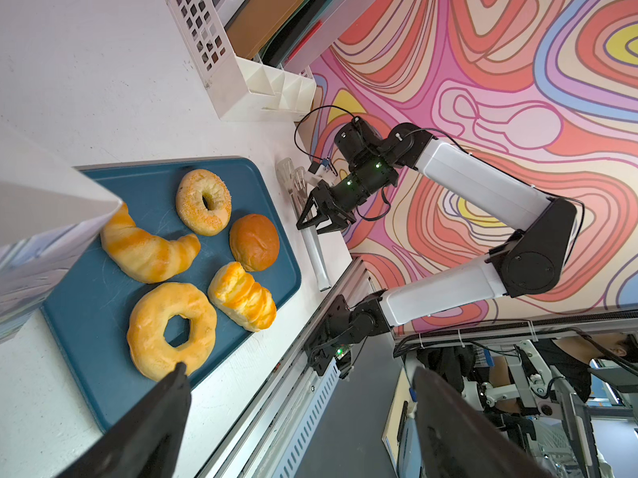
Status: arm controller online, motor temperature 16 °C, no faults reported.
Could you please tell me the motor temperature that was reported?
The reported motor temperature is 16 °C.

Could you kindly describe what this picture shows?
A blue tray of bread and pastries sits on a white table, with a black-and-white robot arm nearby and a colourful swirling pattern behind it.

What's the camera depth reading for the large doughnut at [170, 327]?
0.318 metres

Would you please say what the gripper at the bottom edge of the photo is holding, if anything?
Nothing

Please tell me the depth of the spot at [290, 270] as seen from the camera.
0.541 metres

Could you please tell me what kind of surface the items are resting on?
A white tabletop

